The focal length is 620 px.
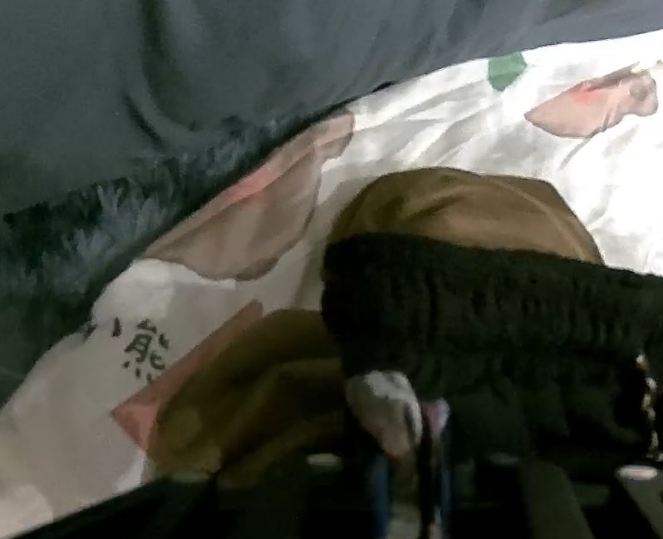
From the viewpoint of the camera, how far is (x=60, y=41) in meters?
0.19

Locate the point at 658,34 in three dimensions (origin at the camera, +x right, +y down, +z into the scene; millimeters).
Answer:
(336, -252, 547)

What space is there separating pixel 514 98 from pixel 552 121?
1.55 inches

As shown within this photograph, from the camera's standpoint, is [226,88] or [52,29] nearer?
[52,29]

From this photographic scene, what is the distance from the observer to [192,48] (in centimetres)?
23.0

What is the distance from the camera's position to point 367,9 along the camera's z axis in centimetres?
28.4

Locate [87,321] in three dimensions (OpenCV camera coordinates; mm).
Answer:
(-104, 21, 246)

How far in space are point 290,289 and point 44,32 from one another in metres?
0.17

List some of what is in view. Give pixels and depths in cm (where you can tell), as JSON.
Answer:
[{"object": "printed white bedsheet", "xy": [454, 116], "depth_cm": 42.9}, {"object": "brown garment", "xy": [463, 199], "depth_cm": 31.6}, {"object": "black garment", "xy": [521, 340]}]

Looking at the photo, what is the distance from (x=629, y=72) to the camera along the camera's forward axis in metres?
0.52

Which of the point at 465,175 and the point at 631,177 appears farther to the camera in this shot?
the point at 631,177

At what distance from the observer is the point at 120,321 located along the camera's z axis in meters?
0.25

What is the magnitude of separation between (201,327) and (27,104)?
12.1 cm

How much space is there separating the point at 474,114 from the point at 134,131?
0.28 meters

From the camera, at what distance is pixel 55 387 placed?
0.22 metres

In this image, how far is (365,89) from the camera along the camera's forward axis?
346 mm

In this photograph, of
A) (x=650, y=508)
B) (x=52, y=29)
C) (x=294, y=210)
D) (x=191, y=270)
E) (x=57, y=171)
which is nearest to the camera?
(x=650, y=508)

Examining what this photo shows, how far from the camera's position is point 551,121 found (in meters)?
0.48
